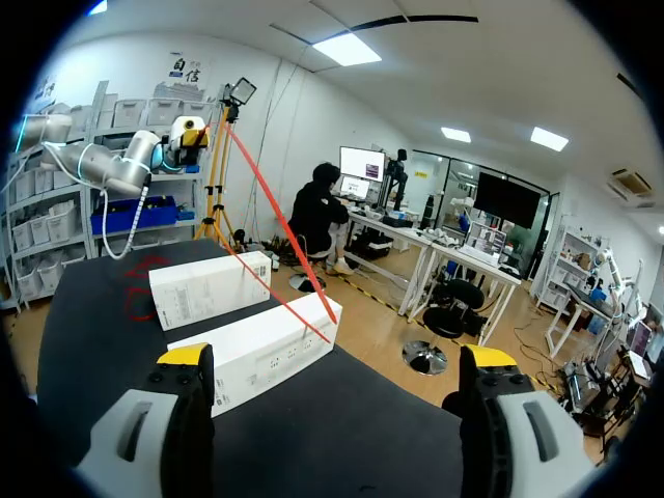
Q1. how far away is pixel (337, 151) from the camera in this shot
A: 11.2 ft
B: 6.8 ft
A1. A

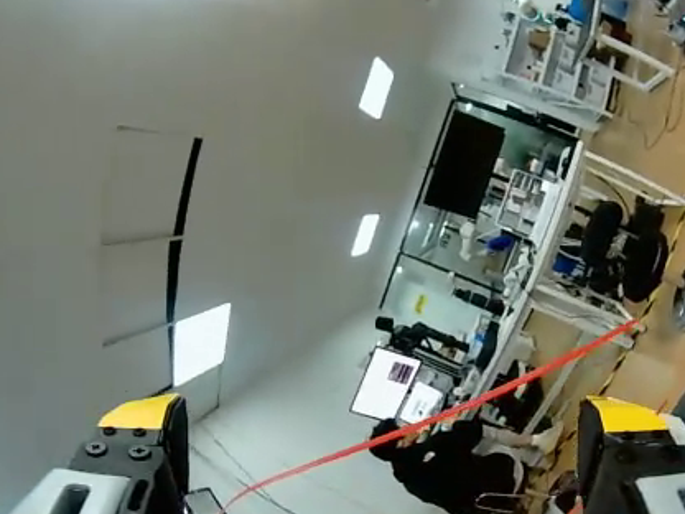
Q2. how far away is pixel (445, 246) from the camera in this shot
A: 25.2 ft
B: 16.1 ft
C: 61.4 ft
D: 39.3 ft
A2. B

